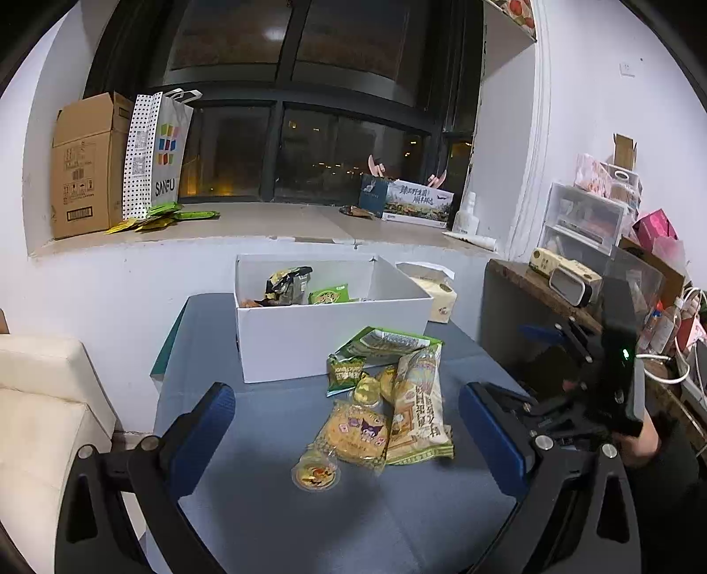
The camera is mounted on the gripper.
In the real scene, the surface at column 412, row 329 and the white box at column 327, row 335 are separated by 13.9 cm, point to point.
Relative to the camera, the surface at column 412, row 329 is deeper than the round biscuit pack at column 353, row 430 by 12.6 cm.
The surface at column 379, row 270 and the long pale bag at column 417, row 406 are 32.7 cm apart.
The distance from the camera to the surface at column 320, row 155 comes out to 97.6 cm.
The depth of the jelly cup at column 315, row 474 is 22.4 cm.
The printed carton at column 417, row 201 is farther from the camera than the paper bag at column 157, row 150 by 37.3 cm.
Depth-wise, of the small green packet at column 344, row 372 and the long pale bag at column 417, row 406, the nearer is the long pale bag.
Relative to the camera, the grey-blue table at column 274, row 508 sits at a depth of 20.0 cm.
